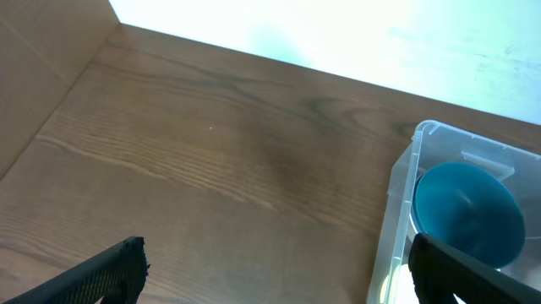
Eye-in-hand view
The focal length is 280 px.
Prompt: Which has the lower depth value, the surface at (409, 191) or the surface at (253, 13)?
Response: The surface at (409, 191)

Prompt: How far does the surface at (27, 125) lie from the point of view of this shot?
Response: Approx. 532 millimeters

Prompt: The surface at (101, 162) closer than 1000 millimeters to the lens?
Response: Yes

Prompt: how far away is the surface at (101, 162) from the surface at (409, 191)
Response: Approx. 550 millimeters

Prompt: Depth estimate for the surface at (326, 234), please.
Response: Approx. 496 millimeters

